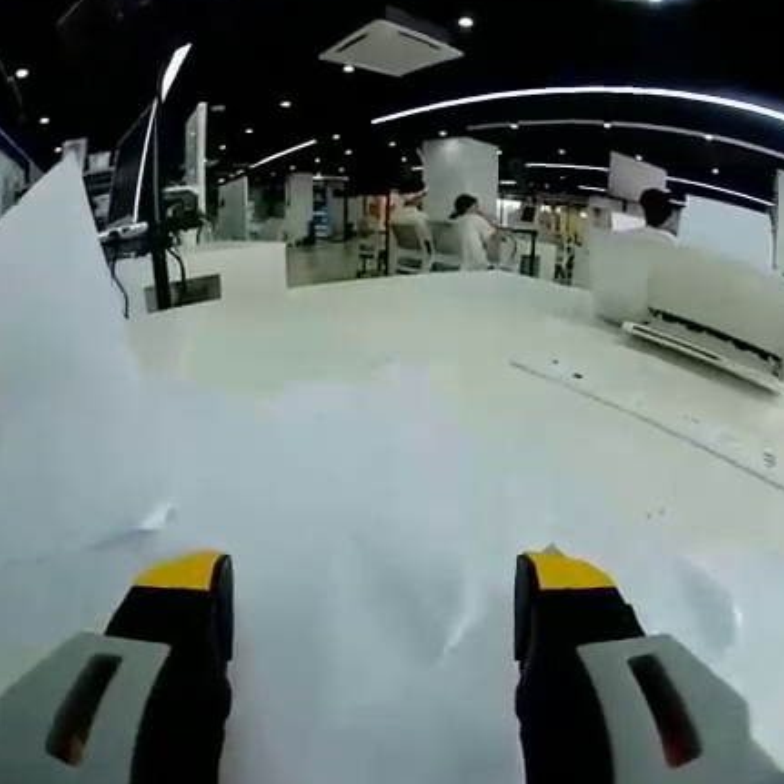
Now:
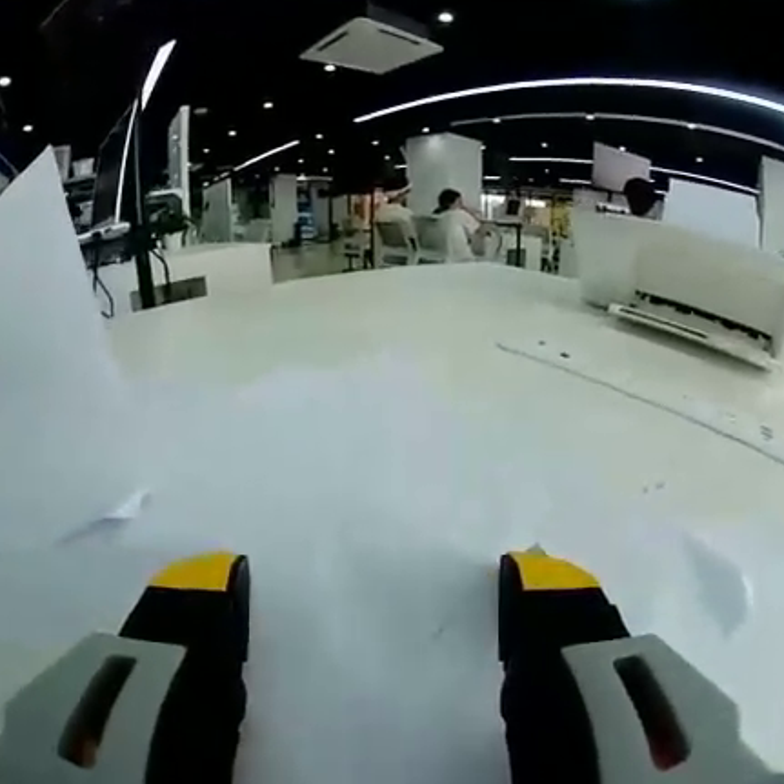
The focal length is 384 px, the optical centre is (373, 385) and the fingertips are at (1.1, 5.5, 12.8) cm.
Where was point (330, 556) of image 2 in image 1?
[344, 568]
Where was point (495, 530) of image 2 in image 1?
[503, 547]
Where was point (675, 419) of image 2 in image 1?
[681, 443]
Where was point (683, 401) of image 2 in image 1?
[690, 424]
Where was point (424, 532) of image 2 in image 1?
[440, 547]
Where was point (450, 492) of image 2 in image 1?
[465, 508]
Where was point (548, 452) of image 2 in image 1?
[560, 472]
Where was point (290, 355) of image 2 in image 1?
[313, 365]
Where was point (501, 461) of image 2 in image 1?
[515, 479]
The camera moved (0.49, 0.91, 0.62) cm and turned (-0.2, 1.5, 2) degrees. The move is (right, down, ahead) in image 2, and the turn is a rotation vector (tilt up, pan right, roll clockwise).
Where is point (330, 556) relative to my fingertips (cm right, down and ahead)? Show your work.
Same point in image 1: (344, 568)
Lens distortion: too large to triangulate
Depth ≈ 12.5 cm
Right of the camera ≈ -1.5 cm
Down from the camera ≈ 6.0 cm
Offset = (right, down, depth) − fingertips = (-1.5, 6.0, 12.5) − (1.1, 5.5, 12.8) = (-2.6, 0.5, -0.3) cm
Between the fingers? maybe
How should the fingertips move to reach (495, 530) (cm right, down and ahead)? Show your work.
Same point in image 1: (503, 547)
Lens distortion: too large to triangulate
Depth ≈ 13.5 cm
Right of the camera ≈ 4.7 cm
Down from the camera ≈ 5.6 cm
Offset = (right, down, depth) − fingertips = (4.7, 5.6, 13.5) − (1.1, 5.5, 12.8) = (3.6, 0.1, 0.7) cm
Between the fingers? maybe
